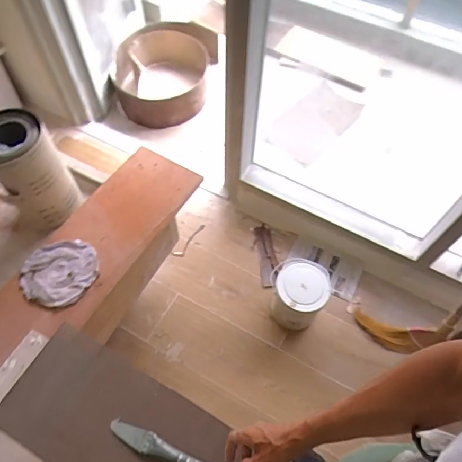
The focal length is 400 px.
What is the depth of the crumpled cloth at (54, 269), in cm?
104.6
